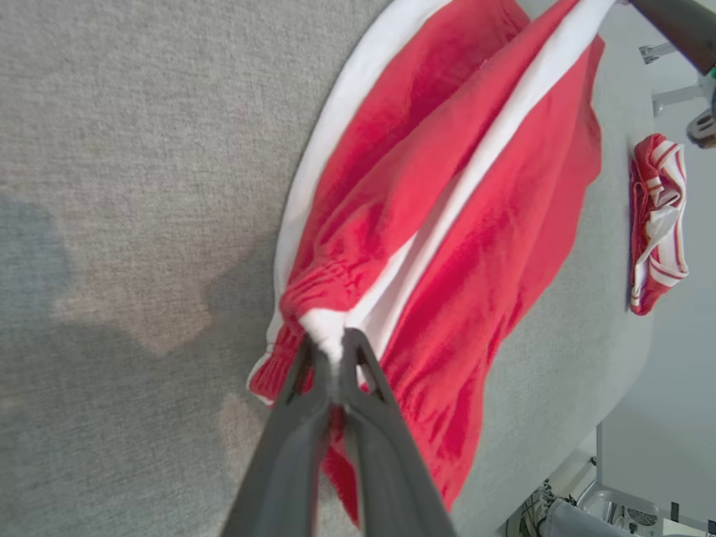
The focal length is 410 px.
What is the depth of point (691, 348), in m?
1.055
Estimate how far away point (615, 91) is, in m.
0.421
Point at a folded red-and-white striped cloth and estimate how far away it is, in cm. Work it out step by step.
Position in the image: (659, 220)
Endpoints: (658, 134), (658, 300)
Apparent span = 300 − 134 = 166 px
Real span ≈ 18.3 cm
Depth = focal length × real span / apparent span = 410 × 18.3 / 166 = 45.2 cm
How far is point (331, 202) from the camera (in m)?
0.165
